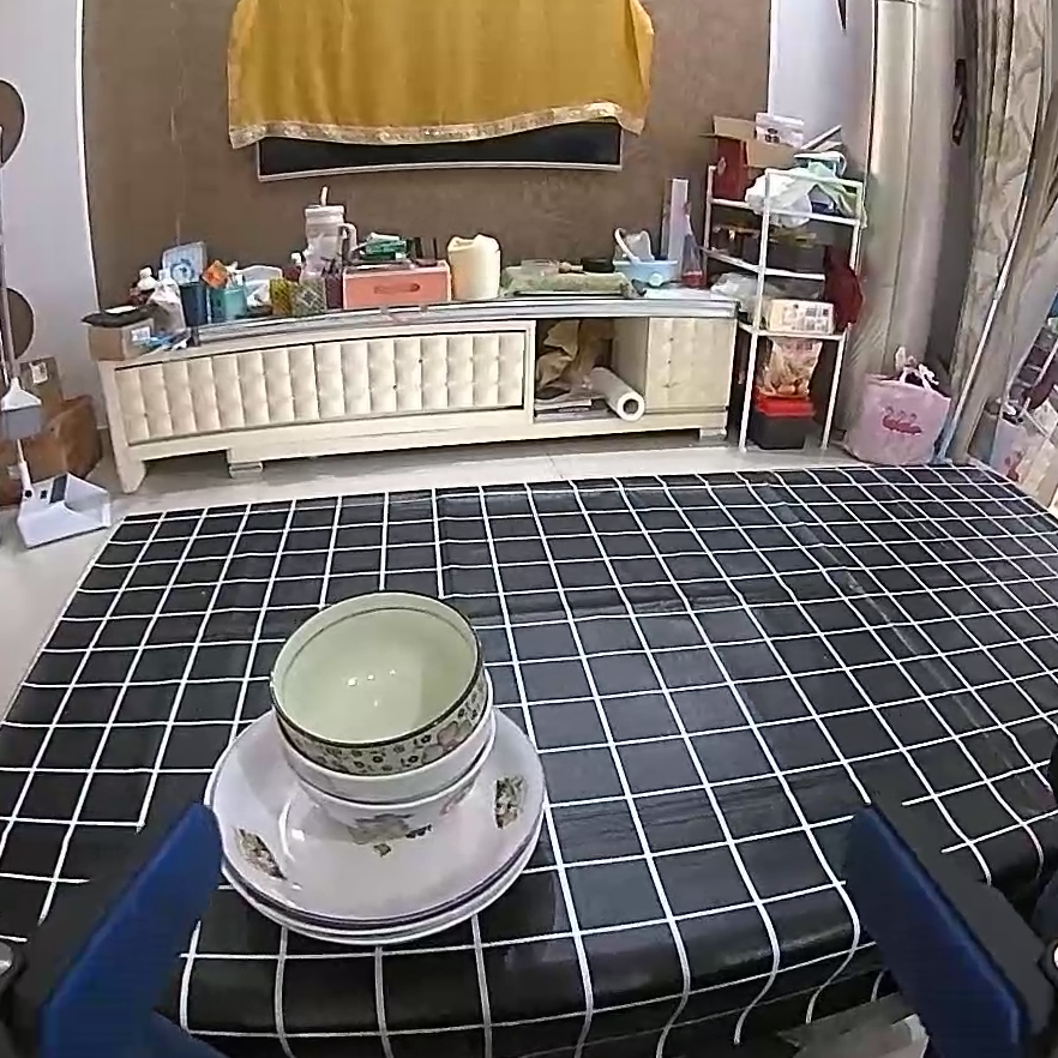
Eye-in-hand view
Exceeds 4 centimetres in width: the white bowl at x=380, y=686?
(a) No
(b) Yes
(b)

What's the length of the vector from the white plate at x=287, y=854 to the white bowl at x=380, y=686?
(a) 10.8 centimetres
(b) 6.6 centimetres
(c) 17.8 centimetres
(a)

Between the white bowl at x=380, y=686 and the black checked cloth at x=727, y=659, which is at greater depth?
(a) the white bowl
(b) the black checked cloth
(b)

